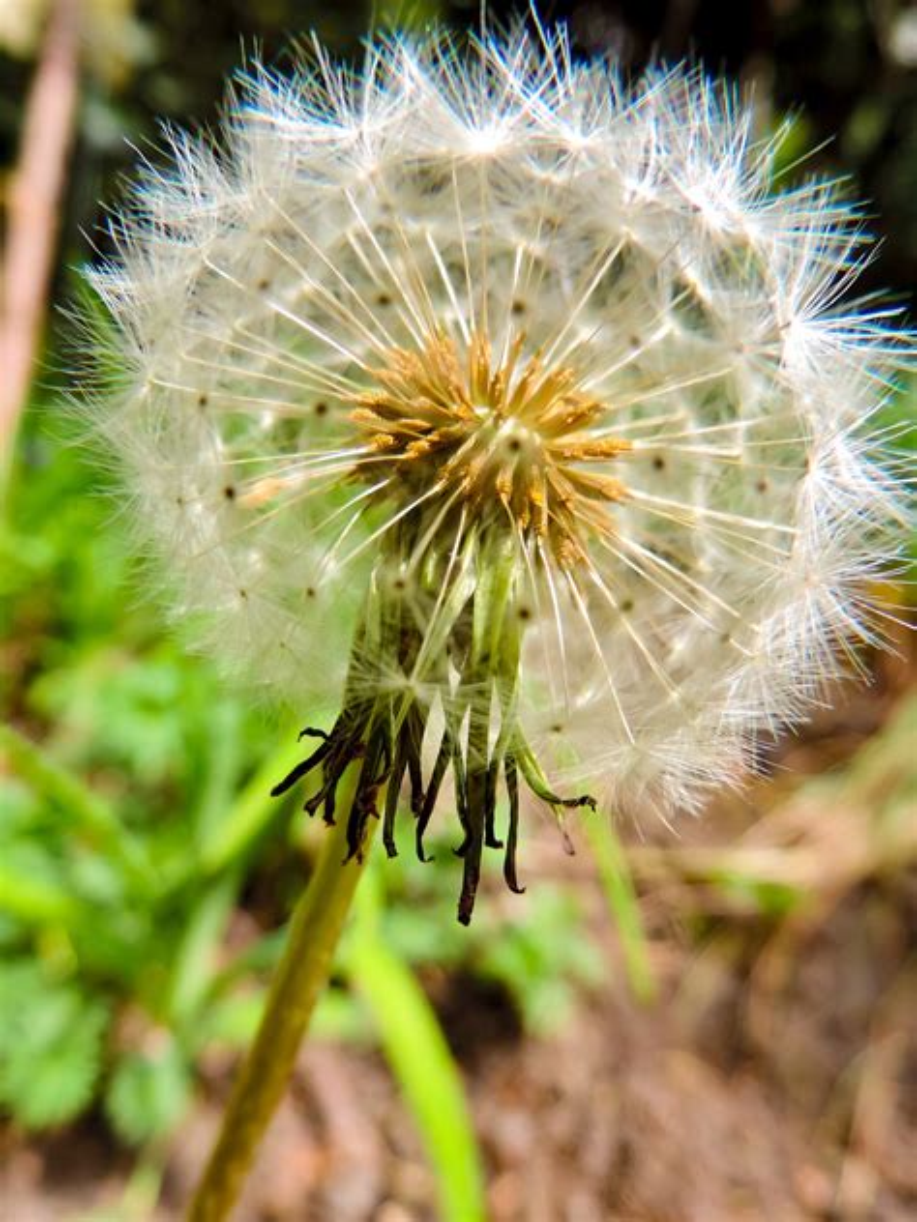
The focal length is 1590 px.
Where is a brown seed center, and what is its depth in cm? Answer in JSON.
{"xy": [496, 439], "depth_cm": 8.7}
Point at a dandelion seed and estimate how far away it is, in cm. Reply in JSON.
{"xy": [503, 426], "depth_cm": 8.9}
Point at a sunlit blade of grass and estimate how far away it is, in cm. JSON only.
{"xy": [621, 905], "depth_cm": 12.7}
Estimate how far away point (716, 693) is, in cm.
8.6
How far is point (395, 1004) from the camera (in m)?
0.11
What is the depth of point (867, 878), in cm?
17.7
